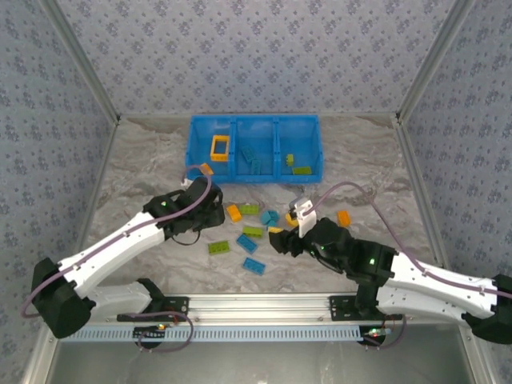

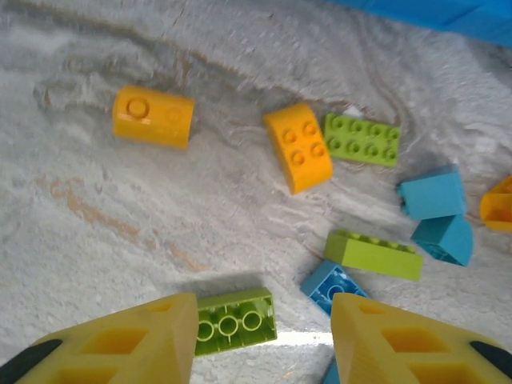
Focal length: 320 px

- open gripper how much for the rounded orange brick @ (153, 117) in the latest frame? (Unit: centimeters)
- Roughly 3.2 cm.
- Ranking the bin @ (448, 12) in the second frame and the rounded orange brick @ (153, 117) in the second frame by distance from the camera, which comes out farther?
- The bin is farther.
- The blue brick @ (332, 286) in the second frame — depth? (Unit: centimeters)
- 22.2 cm.
